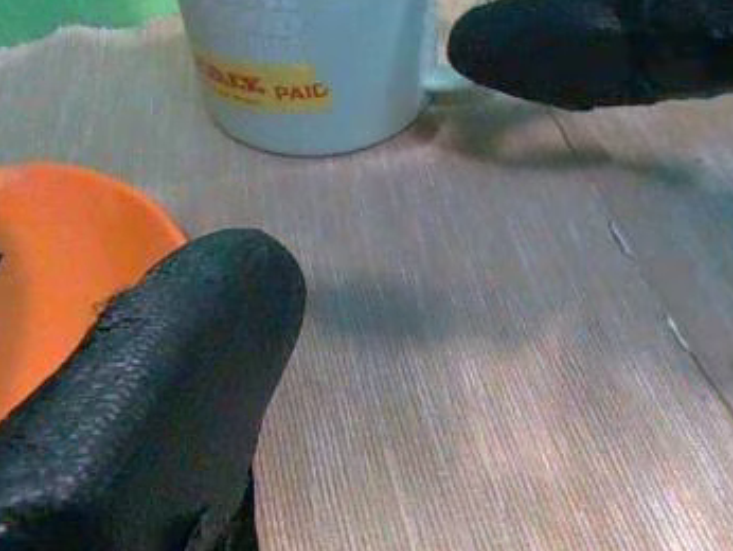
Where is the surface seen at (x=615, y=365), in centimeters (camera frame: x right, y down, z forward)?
(6.1, 2.2, 20.6)

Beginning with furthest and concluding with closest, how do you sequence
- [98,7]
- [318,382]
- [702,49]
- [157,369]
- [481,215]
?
[98,7] → [481,215] → [318,382] → [702,49] → [157,369]

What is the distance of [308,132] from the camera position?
0.852 ft

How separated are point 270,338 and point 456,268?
0.144m

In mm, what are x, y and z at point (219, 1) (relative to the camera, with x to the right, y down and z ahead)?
(-39, -74, 234)

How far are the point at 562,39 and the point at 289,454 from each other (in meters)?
0.113

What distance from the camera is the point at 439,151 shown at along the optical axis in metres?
0.266

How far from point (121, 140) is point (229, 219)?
0.055 metres

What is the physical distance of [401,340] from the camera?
218 mm

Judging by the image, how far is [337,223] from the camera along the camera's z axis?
0.248 meters

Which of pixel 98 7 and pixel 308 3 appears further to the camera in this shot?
pixel 98 7

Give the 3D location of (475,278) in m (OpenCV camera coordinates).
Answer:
(0.029, 0.001, 0.230)

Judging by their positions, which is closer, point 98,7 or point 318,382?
point 318,382

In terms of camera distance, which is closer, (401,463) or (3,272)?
(401,463)

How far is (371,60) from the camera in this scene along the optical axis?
9.38 inches

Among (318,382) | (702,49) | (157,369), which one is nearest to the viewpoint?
(157,369)

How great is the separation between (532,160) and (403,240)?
0.053 m

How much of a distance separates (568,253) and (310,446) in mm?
88

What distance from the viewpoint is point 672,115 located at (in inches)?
10.81

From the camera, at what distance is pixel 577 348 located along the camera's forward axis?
0.211 meters

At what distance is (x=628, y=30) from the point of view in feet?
0.601

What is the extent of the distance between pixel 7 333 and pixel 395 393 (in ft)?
0.312

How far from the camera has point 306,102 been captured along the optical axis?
0.251 meters
